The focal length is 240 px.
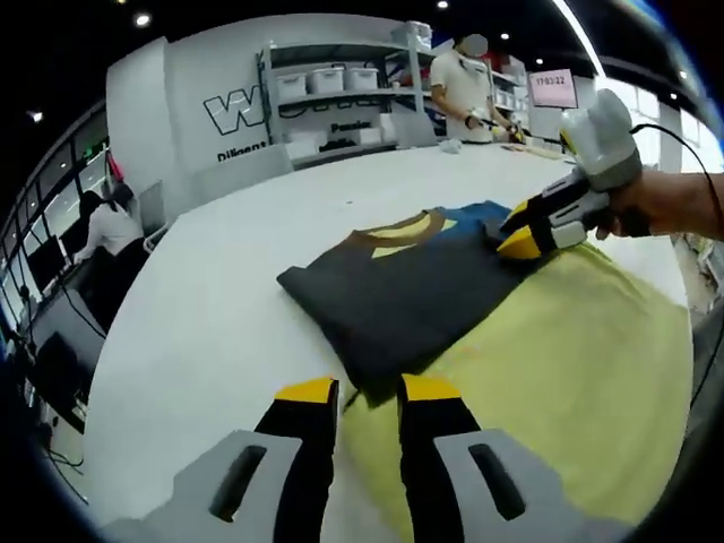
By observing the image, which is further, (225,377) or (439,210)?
(439,210)

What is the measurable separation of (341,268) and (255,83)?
2701 millimetres

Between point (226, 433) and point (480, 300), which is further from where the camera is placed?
point (480, 300)

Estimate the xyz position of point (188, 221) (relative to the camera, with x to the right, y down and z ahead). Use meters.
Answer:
(-0.568, -0.158, 0.596)

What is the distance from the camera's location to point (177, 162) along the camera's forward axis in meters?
1.568

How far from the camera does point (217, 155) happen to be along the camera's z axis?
1887 millimetres

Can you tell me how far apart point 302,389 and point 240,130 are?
2.671 m

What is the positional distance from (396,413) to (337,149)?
85.00 inches

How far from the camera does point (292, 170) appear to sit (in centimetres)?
100.0

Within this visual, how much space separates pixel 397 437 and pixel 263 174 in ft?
3.541

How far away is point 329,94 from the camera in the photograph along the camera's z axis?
65.04 inches

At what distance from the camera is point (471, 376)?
13.0cm

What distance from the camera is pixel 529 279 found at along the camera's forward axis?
195 millimetres

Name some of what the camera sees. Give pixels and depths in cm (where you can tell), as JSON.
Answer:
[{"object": "white tabletop", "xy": [215, 272], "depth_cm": 28.8}, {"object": "pale yellow template", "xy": [566, 362]}, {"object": "garment", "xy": [408, 289], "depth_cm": 20.4}]

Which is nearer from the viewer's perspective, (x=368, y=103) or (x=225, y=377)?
(x=225, y=377)

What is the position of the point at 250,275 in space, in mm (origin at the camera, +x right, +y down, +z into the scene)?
(-142, 5, 269)

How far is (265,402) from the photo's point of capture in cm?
13.3

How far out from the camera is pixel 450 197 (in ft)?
1.344
